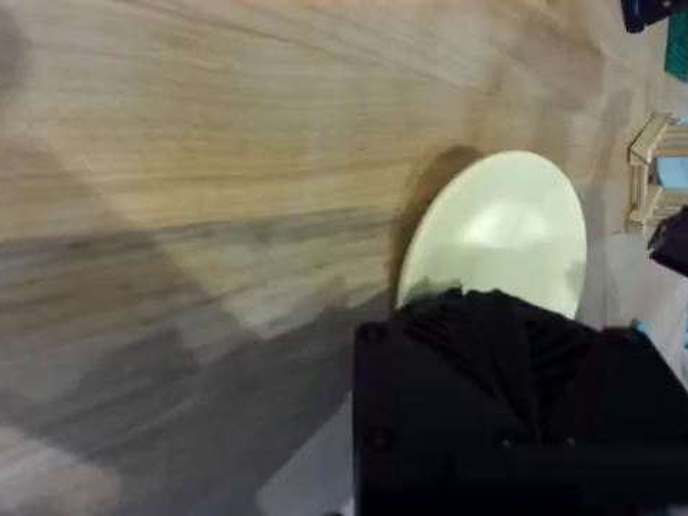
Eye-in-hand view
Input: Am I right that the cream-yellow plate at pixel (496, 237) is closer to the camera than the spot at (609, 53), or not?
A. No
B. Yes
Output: B.
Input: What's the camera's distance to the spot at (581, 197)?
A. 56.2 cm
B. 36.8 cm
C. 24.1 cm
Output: B.
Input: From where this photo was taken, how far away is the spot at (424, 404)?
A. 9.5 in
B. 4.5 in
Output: B.
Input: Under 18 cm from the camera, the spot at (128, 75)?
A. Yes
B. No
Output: A.
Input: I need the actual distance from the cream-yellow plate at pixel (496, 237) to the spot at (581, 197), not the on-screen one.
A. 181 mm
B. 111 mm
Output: A.
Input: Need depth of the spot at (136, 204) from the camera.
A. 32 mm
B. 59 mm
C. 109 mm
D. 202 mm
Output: C.
